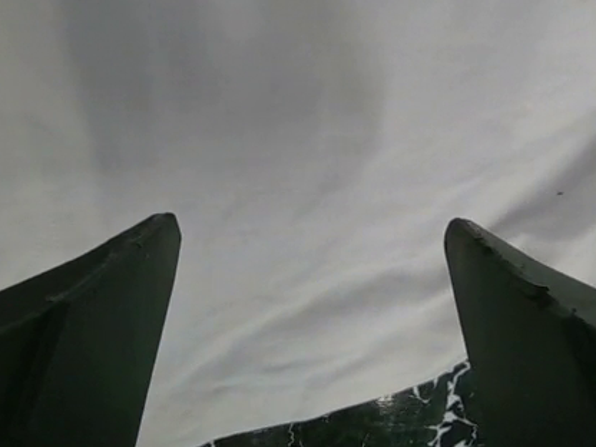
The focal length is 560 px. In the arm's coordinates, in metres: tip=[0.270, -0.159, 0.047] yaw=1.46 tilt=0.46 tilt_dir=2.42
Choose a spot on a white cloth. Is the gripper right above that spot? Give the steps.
White cloth: pixel (321, 36)
Where the gripper would land: (279, 164)
Error right in the image ≈ 0.013 m
Error up in the image ≈ 0.042 m
Image right, in the arm's axes = (cos(yaw), sin(yaw)) = (cos(1.46), sin(1.46)) = (0.111, 0.994)
Image up, in the arm's axes = (-sin(yaw), cos(yaw)) = (-0.994, 0.111)
Move = error right × image right + error up × image up = 0.013 × (0.111, 0.994) + 0.042 × (-0.994, 0.111) = (-0.040, 0.018) m
Goal = tip + move = (0.270, -0.159) + (-0.040, 0.018) = (0.230, -0.141) m
Distance to move = √((-0.040)² + 0.018²) = 0.044 m
Lined up (within 0.02 m)? 0.044 ≥ 0.02, so no
